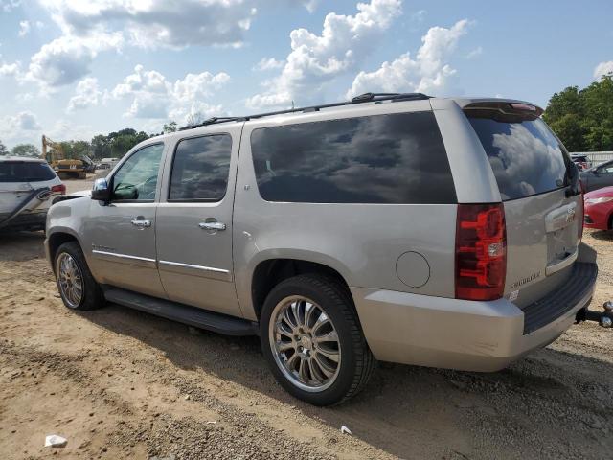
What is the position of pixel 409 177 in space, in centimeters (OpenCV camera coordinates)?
(57, -29, 269)

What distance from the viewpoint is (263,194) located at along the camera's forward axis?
3367 mm

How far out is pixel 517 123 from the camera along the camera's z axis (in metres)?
3.02

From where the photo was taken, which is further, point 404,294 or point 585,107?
point 585,107

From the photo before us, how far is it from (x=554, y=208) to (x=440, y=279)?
3.27 ft

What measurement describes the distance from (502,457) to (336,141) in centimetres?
205

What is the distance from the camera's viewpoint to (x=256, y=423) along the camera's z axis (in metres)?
3.04

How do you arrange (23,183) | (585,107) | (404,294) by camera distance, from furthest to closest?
(585,107), (23,183), (404,294)

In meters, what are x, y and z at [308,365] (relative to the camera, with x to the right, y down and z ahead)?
(0.02, 0.91, 3.23)

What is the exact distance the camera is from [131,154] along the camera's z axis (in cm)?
464

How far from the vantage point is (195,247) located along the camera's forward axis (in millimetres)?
3783

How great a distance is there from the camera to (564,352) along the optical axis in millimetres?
3967

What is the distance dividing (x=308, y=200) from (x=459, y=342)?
1240 mm

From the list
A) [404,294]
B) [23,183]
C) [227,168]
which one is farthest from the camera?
[23,183]

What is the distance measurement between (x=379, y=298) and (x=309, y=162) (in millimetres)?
1021

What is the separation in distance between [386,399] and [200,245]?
1769 millimetres

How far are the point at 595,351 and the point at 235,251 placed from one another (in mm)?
3065

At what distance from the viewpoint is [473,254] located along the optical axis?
8.07 feet

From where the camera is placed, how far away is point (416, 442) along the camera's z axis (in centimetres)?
284

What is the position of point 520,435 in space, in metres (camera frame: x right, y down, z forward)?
(1.26, 1.21, 2.85)

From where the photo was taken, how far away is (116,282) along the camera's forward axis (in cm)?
480

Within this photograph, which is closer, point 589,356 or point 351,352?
point 351,352

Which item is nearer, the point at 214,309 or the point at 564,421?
the point at 564,421
